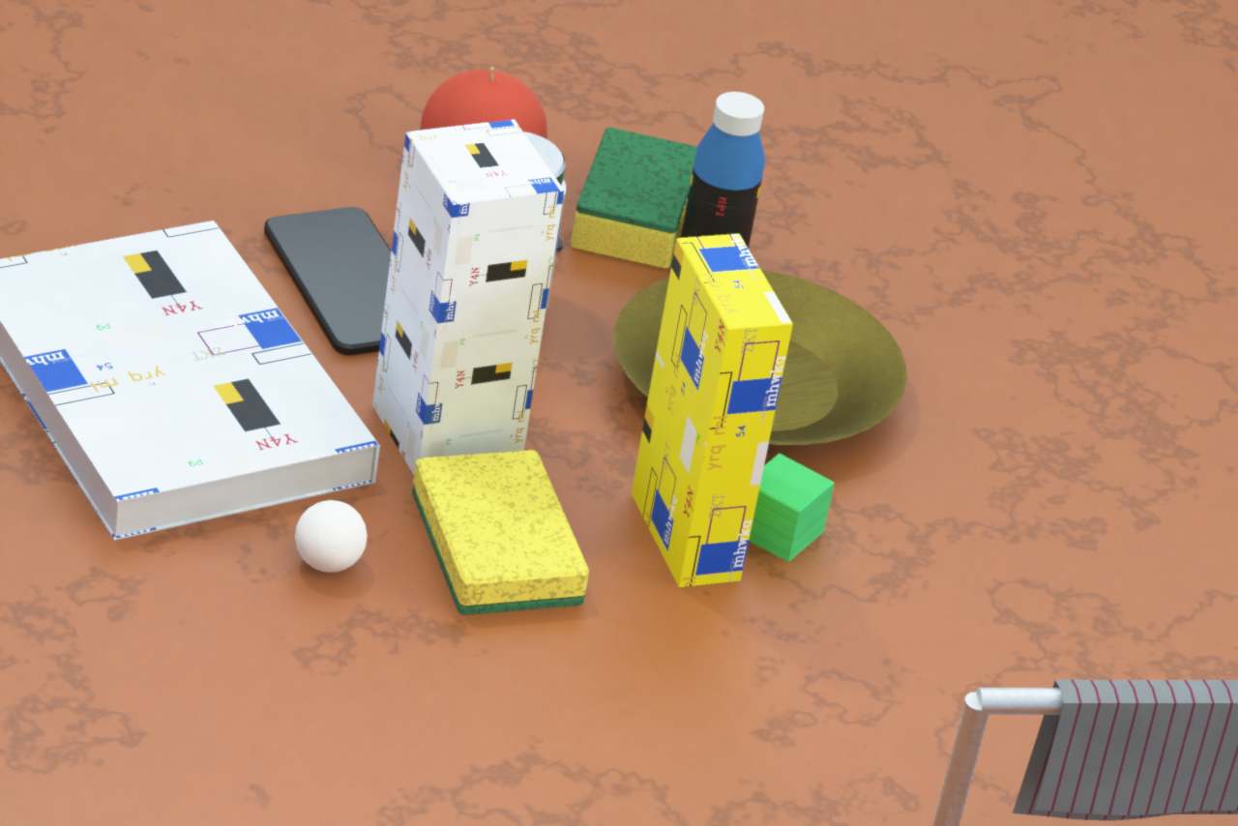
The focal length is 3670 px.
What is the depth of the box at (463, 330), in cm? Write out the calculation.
Actual size ~ 19.6 cm
Endpoints: (448, 456), (489, 123)
Size in the image = sqrt((489 - 448)**2 + (456 - 123)**2) = 336 px
Depth = focal length * actual size / size in the image = 3670 * 19.6 / 336 = 214.1 cm
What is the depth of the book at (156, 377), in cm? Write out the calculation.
Actual size ~ 16.6 cm
Endpoints: (29, 405), (304, 345)
Size in the image = sqrt((304 - 29)**2 + (405 - 345)**2) = 281 px
Depth = focal length * actual size / size in the image = 3670 * 16.6 / 281 = 216.8 cm
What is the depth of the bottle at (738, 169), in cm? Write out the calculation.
Actual size ~ 4.3 cm
Endpoints: (695, 162), (762, 174)
Size in the image = sqrt((762 - 695)**2 + (174 - 162)**2) = 68 px
Depth = focal length * actual size / size in the image = 3670 * 4.3 / 68 = 232.1 cm
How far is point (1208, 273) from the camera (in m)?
2.424
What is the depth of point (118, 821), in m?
1.872
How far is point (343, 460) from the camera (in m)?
2.104
